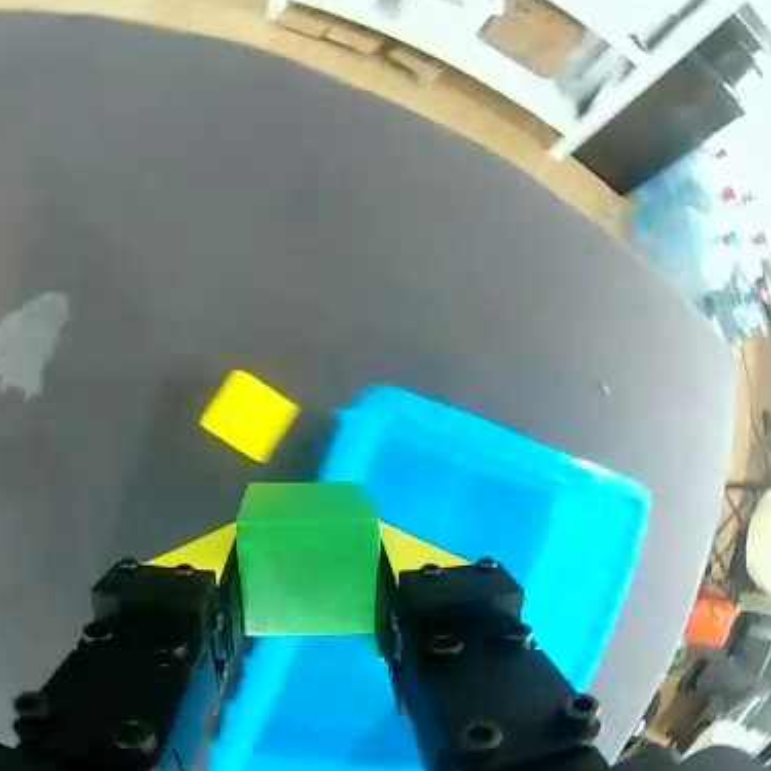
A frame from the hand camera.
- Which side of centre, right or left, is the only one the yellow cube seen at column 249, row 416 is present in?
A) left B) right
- A) left
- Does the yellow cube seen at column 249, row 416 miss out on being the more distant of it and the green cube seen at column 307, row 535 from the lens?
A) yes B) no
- B) no
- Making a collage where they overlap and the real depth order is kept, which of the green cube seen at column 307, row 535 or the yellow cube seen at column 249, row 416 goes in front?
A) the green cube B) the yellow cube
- A) the green cube
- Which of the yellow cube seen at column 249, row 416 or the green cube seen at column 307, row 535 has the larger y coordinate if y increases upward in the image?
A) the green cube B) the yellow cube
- B) the yellow cube
